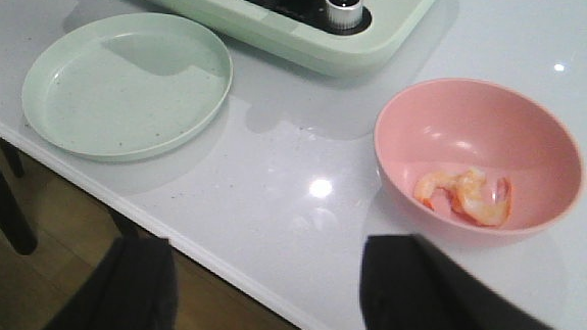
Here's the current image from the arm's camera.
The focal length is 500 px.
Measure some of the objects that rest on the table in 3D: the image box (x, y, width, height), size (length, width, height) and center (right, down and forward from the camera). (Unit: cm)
1. light green plate: [22, 13, 210, 148]; [17.4, 17.3, 2.1]; [-15.1, -7.4, 45.1] cm

